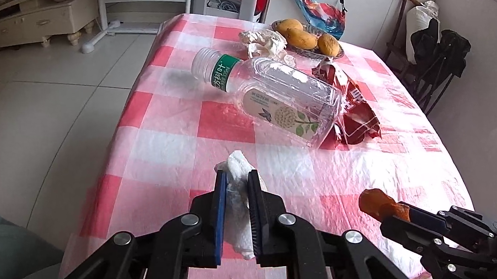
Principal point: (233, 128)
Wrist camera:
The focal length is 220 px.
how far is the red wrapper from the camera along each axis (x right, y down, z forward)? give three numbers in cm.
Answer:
(15.1, -0.3, 23.5)
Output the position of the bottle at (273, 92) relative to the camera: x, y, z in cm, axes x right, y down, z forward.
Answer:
(3.6, -2.7, 19.5)
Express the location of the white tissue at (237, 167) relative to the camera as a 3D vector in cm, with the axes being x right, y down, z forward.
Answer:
(0.3, 2.7, 12.7)
